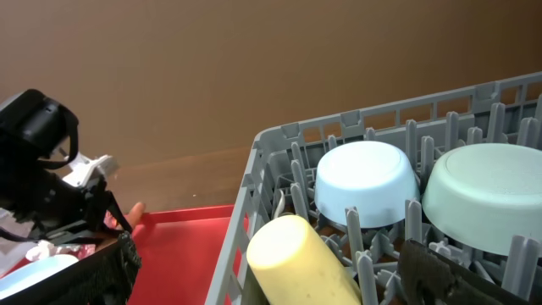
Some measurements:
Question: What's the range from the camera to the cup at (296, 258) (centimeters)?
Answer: 19.8 centimeters.

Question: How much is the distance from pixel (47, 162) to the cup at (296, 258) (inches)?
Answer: 11.7 inches.

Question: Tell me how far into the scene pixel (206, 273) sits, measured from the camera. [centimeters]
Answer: 34.3 centimeters.

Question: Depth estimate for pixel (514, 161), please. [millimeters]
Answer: 244 millimeters.

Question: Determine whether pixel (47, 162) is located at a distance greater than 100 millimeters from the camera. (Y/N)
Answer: Y.

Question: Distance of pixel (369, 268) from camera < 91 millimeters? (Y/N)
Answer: N.

